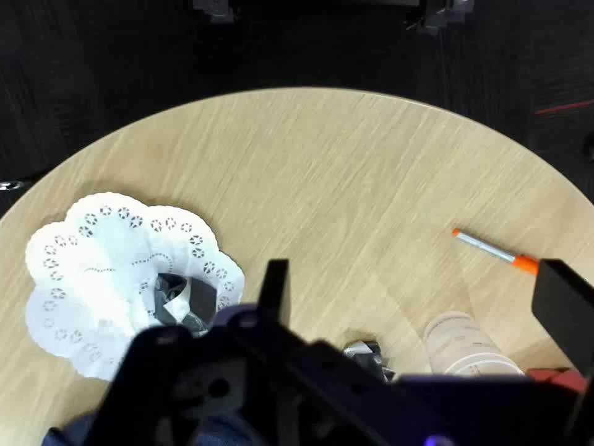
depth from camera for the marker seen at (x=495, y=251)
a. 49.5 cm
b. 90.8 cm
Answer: a
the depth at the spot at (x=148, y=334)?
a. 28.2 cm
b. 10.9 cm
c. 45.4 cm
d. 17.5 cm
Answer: b
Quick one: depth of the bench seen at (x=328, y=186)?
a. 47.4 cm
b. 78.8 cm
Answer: a
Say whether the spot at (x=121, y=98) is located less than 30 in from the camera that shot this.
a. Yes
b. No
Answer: b
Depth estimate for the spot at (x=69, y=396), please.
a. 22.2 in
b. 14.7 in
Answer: a
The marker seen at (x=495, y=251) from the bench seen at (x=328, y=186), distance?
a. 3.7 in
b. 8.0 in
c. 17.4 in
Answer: b
